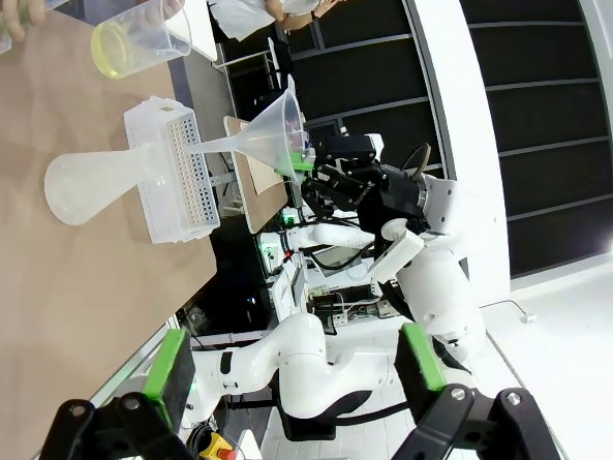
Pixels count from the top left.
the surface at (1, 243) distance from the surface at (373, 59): 498.5cm
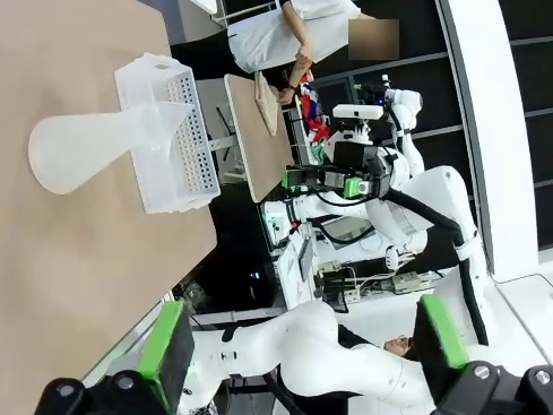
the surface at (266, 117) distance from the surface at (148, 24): 144.3cm
